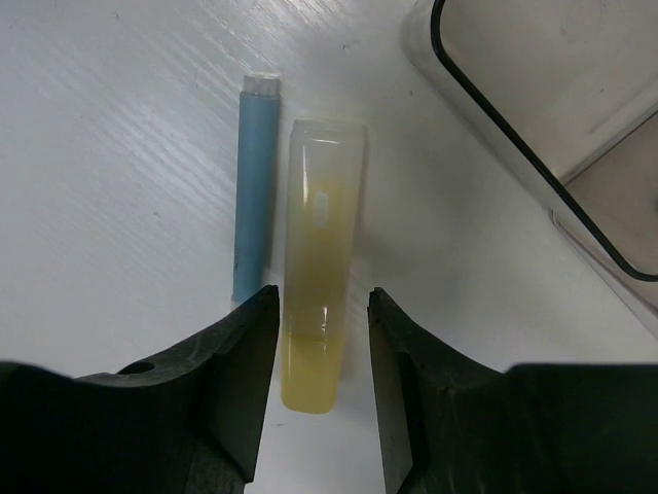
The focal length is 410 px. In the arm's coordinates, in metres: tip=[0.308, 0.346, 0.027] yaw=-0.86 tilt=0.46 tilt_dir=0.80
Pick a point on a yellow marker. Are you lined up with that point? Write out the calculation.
Yellow marker: pixel (325, 148)
Going straight down, the gripper lands at: (323, 289)
Gap right in the picture ≈ 0.001 m
Gap up in the picture ≈ 0.052 m
Picture right, in the arm's axes = (cos(yaw), sin(yaw)) = (cos(-0.86), sin(-0.86)) = (0.652, -0.758)
Picture up, in the arm's axes = (-sin(yaw), cos(yaw)) = (0.758, 0.652)
Move = gap right * picture right + gap up * picture up = 0.001 * (0.652, -0.758) + 0.052 * (0.758, 0.652) = (0.040, 0.033) m
Goal = tip + move = (0.308, 0.346) + (0.040, 0.033) = (0.348, 0.379) m
Length of the move = sqrt(0.040^2 + 0.033^2) = 0.052 m
Lined up (within 0.02 m)? 0.052 >= 0.02, so no
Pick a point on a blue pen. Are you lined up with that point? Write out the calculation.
Blue pen: pixel (259, 97)
Going straight down, the gripper lands at: (323, 289)
Gap right in the picture ≈ -0.019 m
Gap up in the picture ≈ 0.069 m
Picture right, in the arm's axes = (cos(yaw), sin(yaw)) = (cos(-0.86), sin(-0.86)) = (0.652, -0.758)
Picture up, in the arm's axes = (-sin(yaw), cos(yaw)) = (0.758, 0.652)
Move = gap right * picture right + gap up * picture up = -0.019 * (0.652, -0.758) + 0.069 * (0.758, 0.652) = (0.040, 0.059) m
Goal = tip + move = (0.308, 0.346) + (0.040, 0.059) = (0.348, 0.405) m
Length of the move = sqrt(0.040^2 + 0.059^2) = 0.071 m
Lined up (within 0.02 m)? 0.071 >= 0.02, so no
